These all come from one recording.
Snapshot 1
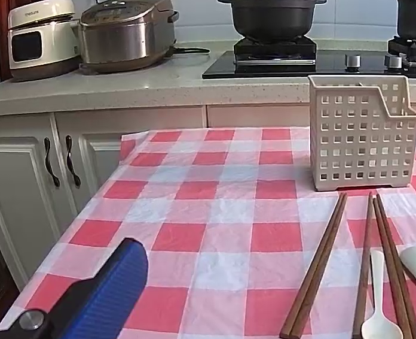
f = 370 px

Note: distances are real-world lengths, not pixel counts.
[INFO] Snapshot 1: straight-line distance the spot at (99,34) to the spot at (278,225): 767 mm
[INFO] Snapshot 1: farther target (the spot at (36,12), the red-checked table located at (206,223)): the spot at (36,12)
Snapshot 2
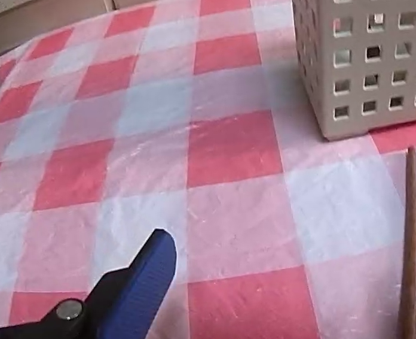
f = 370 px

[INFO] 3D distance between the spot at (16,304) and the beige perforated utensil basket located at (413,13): 266 mm
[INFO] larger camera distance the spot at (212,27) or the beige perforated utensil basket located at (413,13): the spot at (212,27)
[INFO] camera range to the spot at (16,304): 187 mm
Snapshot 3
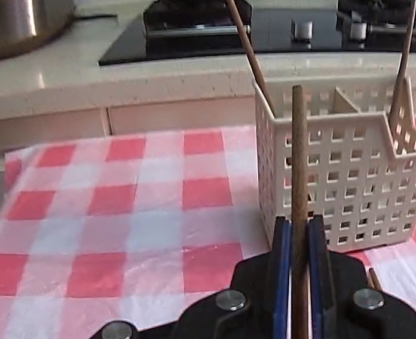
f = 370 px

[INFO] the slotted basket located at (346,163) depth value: 262 mm
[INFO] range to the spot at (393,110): 306 mm
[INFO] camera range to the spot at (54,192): 452 mm
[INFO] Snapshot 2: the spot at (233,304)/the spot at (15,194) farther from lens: the spot at (15,194)
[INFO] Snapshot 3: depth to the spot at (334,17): 801 mm
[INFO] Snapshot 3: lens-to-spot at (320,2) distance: 971 mm
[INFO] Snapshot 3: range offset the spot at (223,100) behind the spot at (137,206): 116 mm
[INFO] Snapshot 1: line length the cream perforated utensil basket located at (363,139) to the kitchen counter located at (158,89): 452 mm
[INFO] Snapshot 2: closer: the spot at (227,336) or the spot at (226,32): the spot at (227,336)
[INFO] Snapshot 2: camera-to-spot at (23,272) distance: 200 mm
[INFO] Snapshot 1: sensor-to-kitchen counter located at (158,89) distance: 758 mm
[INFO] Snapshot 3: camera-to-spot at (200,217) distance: 392 mm
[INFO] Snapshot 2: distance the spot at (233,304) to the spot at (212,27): 270 mm
